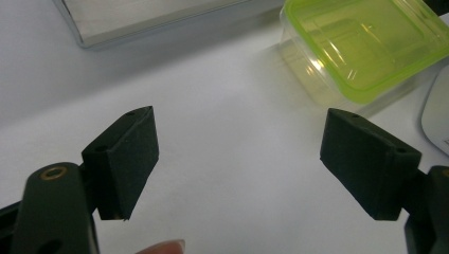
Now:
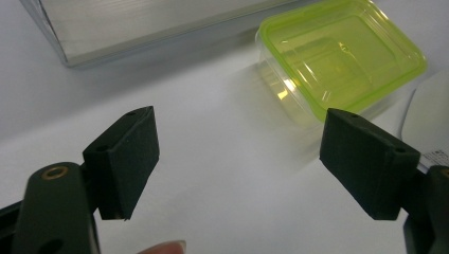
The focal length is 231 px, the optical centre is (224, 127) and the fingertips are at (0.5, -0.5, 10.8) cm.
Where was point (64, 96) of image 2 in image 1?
[79, 78]
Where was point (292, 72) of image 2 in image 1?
[318, 51]
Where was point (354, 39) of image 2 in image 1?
[380, 19]
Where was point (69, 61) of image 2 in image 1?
[84, 42]
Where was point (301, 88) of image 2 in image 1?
[327, 66]
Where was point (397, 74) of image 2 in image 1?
[425, 54]
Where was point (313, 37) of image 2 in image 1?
[340, 16]
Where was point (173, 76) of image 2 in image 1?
[190, 58]
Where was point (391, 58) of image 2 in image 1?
[419, 38]
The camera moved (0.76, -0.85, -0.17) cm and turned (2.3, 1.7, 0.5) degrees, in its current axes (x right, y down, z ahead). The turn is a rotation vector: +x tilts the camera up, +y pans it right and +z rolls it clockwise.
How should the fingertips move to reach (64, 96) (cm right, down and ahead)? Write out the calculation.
Same point in image 1: (79, 78)
Lens distortion: small
Without the rotation = (79, 78) rotated by (-2.3, -1.7, -0.5) degrees = (70, 88)
Parallax in y = 88 - 96 = -8 px, too small to triangulate
Depth ~ 19.2 cm
Right of the camera ~ -13.5 cm
Down from the camera ~ -2.6 cm
From the fingertips = (right, down, depth) - fingertips = (-13.5, -2.6, 19.2) - (0.5, -0.5, 10.8) = (-14.0, -2.1, 8.4) cm
Would closing now pinch that exact spot? no
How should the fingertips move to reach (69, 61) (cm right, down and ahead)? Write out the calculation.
Same point in image 1: (84, 42)
Lens distortion: small
Without the rotation = (84, 42) rotated by (-2.3, -1.7, -0.5) degrees = (76, 52)
Parallax in y = 52 - 61 = -9 px, too small to triangulate
Depth ~ 19.7 cm
Right of the camera ~ -13.4 cm
Down from the camera ~ -5.6 cm
From the fingertips = (right, down, depth) - fingertips = (-13.4, -5.6, 19.7) - (0.5, -0.5, 10.8) = (-13.9, -5.1, 8.9) cm
Would closing now pinch that exact spot? no
